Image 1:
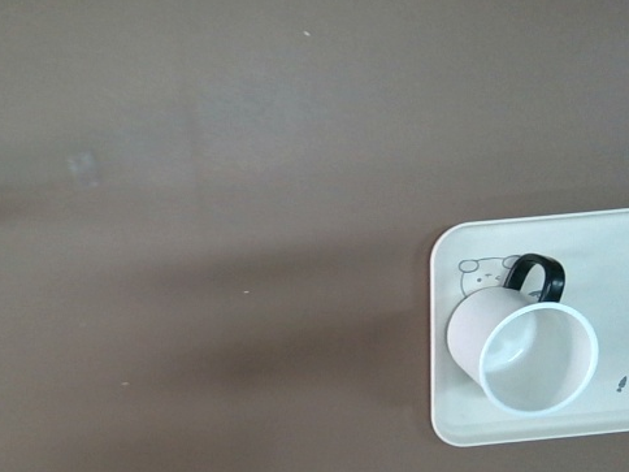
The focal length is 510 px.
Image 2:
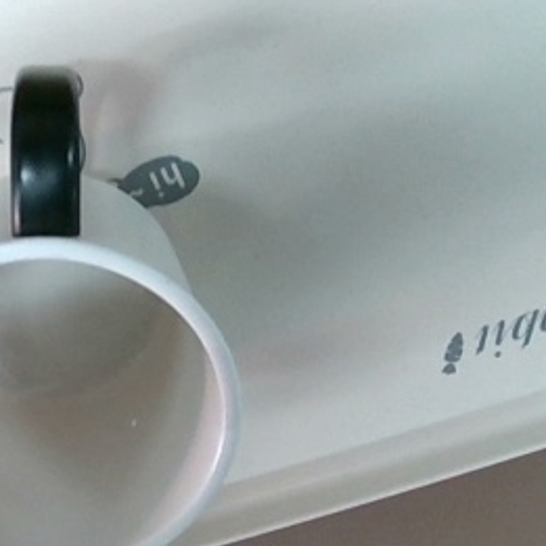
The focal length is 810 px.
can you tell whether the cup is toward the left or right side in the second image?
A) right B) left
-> B
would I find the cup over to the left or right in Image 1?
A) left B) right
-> B
